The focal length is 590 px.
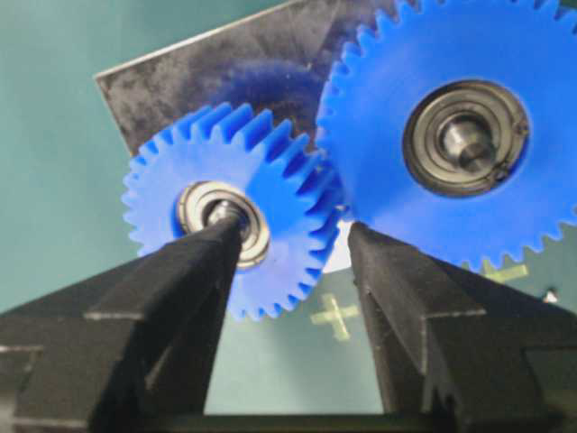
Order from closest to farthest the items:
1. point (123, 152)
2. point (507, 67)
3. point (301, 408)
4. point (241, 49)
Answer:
point (507, 67) < point (241, 49) < point (123, 152) < point (301, 408)

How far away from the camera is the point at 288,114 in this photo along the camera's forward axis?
21.3 cm

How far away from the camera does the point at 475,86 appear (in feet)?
0.503

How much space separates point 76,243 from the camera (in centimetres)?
25.9

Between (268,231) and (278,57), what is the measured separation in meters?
0.069

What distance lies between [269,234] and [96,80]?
0.096 metres

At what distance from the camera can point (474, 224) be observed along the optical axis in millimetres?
167

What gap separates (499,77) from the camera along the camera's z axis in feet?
0.496

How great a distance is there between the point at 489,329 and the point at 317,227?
0.079 metres

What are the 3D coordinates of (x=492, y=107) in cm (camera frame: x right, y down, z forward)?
(5.5, -3.1, 15.5)

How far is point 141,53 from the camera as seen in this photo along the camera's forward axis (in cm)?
21.9

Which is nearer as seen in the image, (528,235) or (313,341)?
(528,235)

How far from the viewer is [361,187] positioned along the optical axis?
0.165 m

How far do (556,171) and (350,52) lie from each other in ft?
0.213

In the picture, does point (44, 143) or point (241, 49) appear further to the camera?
point (44, 143)

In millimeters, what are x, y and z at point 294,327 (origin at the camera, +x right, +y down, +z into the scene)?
(4, 47, 267)

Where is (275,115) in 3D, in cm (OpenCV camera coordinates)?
(-0.3, -4.0, 21.3)

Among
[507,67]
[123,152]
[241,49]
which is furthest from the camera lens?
[123,152]

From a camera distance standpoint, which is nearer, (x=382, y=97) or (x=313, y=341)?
(x=382, y=97)

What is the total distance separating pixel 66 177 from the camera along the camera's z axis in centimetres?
24.5

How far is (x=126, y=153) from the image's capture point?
0.781 feet

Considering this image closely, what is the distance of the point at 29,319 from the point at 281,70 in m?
0.143

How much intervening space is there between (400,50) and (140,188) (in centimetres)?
8.5
